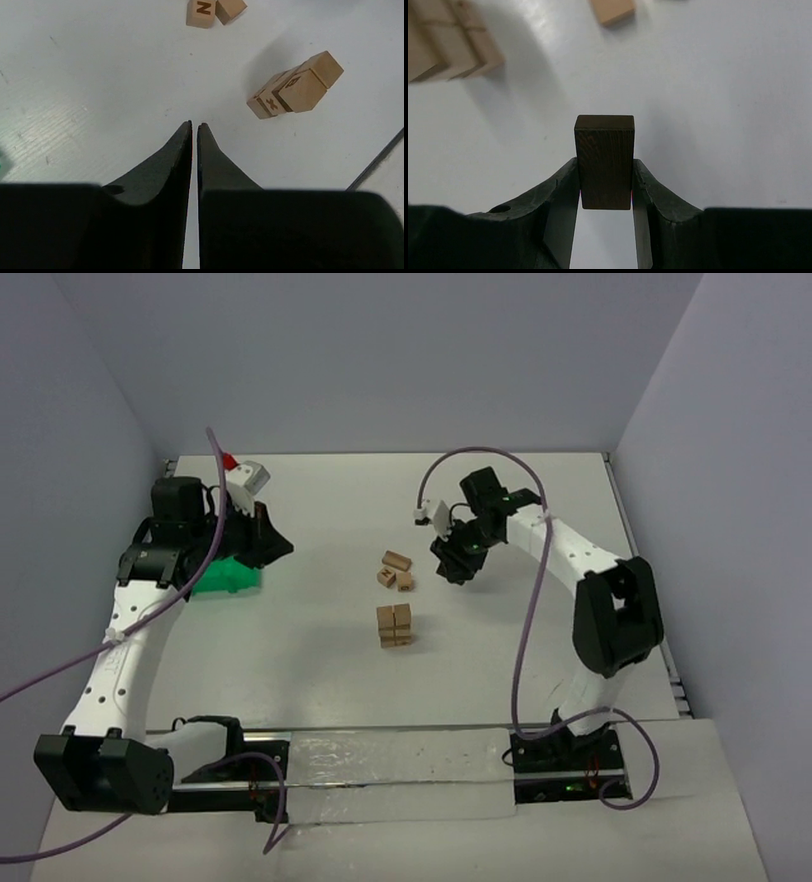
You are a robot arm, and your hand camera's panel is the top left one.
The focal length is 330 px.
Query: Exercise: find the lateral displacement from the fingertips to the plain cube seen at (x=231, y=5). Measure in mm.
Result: In the left-right direction, the plain cube seen at (x=231, y=5) is displaced from the claw by 33 mm right.
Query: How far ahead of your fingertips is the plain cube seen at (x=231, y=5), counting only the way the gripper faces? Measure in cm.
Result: Only counting the approach direction, the plain cube seen at (x=231, y=5) is forward of the fingertip plane by 26.5 cm.
